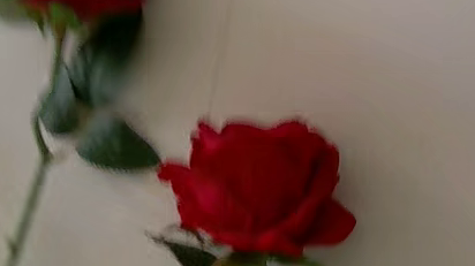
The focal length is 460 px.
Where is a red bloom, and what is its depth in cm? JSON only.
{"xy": [281, 189], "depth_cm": 18.8}
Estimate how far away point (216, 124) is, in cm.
26.5
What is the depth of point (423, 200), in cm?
22.9
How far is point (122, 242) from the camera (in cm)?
27.6
